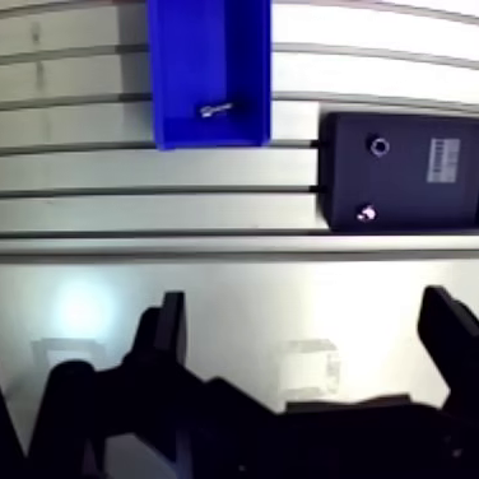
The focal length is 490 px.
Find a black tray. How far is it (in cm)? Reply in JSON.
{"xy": [470, 191], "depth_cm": 51.1}
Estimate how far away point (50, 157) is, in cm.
49.3
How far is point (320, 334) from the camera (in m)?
0.58
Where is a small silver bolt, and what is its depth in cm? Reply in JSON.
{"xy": [217, 110], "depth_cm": 46.7}
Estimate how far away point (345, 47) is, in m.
0.46
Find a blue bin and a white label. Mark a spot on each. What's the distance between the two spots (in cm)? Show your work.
Blue bin: at (203, 65), depth ~ 45.6 cm
White label: at (443, 159), depth ~ 49.5 cm
Gap in the image plane ~ 27.6 cm
Depth gap = 49.5 - 45.6 = 3.9 cm
Straight-line distance = sqrt(gap in the image plane**2 + depth gap**2) = sqrt(27.6**2 + 3.9**2) = 27.9 cm
